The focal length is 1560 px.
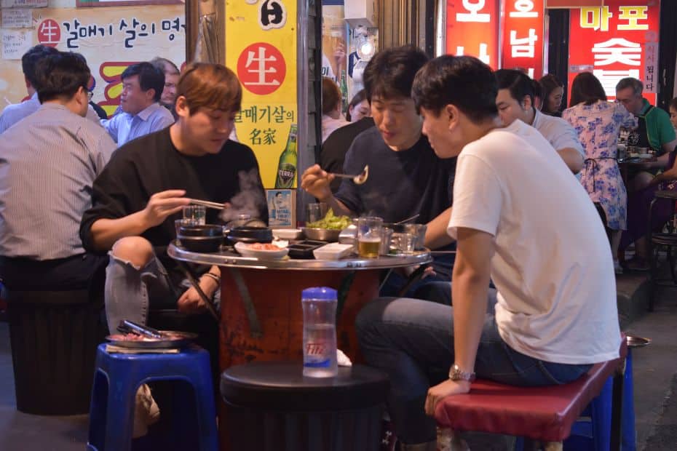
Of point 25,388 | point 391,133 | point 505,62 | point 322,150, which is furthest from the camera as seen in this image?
point 505,62

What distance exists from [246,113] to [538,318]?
453 centimetres

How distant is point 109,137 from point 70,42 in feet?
37.0

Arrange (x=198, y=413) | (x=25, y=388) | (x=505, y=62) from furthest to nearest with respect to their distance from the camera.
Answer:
1. (x=505, y=62)
2. (x=25, y=388)
3. (x=198, y=413)

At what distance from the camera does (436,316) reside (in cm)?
570

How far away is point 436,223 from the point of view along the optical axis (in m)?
7.15

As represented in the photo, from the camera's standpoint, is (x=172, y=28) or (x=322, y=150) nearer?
(x=322, y=150)

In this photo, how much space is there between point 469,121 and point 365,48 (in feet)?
49.7

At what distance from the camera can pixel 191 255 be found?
235 inches

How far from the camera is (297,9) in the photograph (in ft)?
30.6

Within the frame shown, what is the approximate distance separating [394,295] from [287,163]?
7.96 feet

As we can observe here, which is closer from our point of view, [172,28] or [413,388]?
[413,388]

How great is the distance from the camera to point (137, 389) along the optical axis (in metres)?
6.35

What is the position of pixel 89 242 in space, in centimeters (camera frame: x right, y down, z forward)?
(-113, 8, 714)

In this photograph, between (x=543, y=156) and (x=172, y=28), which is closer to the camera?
(x=543, y=156)

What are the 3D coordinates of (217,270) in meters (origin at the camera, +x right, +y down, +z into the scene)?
(-0.55, 0.20, 7.16)

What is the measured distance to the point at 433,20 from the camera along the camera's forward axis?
23.9 meters

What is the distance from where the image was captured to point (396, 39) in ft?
70.4

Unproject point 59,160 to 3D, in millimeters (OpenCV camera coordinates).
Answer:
(-1595, -372, 8934)

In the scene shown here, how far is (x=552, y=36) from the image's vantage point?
28.4 meters

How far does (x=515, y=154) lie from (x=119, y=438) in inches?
78.3

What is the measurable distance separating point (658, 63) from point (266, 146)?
17.1m

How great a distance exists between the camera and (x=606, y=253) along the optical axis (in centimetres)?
545
